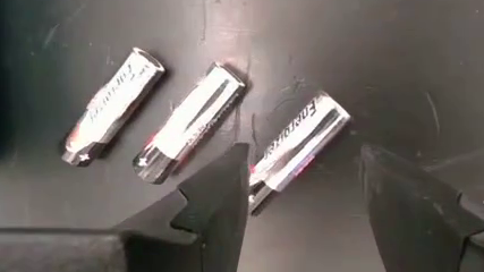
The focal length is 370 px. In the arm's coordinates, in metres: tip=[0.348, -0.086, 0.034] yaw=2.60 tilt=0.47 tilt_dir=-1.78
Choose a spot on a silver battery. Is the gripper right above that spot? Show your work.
Silver battery: at (313, 128)
Where the gripper would land: (311, 159)
Error right in the picture ~ 0.001 m
Error up in the picture ~ 0.011 m
Picture right, in the arm's axes = (cos(yaw), sin(yaw)) = (cos(2.60), sin(2.60)) = (-0.857, 0.516)
Picture up, in the arm's axes = (-sin(yaw), cos(yaw)) = (-0.516, -0.857)
Move = error right * picture right + error up * picture up = 0.001 * (-0.857, 0.516) + 0.011 * (-0.516, -0.857) = (-0.007, -0.009) m
Target = tip + move = (0.348, -0.086) + (-0.007, -0.009) = (0.341, -0.095) m
Length of the move = sqrt((-0.007)**2 + (-0.009)**2) = 0.011 m
Lined up (within 0.02 m)? 0.011 < 0.02, so yes
